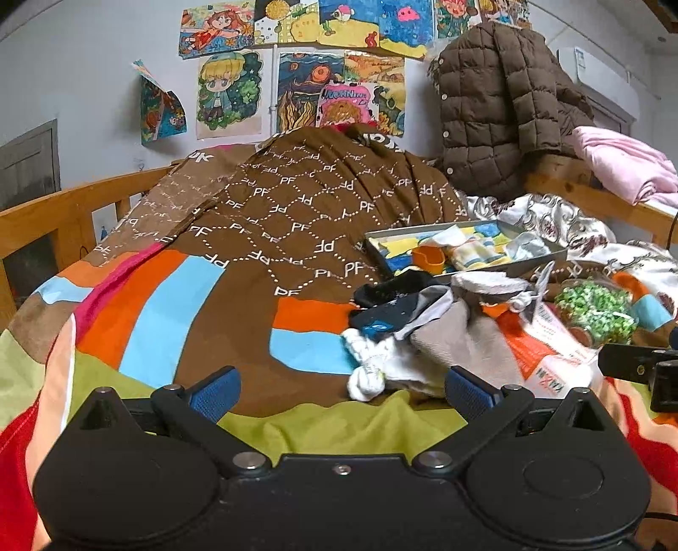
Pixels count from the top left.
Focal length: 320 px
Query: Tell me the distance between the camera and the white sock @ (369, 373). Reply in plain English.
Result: The depth is 0.251 meters.
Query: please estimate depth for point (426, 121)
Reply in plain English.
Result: It's 1.186 meters away.
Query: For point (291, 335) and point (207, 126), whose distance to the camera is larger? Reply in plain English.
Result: It would be point (207, 126).
